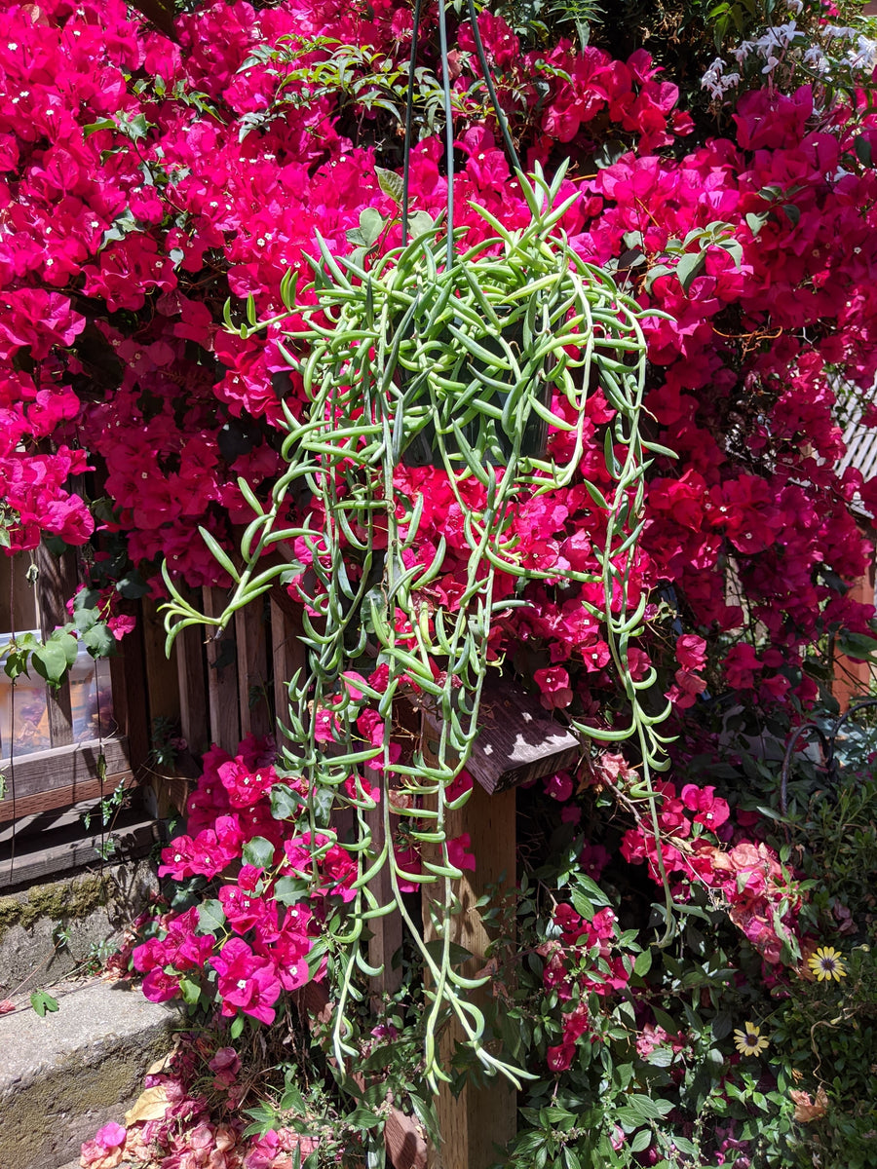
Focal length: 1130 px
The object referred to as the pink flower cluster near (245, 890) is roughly 11.7 inches long.
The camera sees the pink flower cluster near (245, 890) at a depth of 44.3 inches.
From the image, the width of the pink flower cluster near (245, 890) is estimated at 7.8 inches.
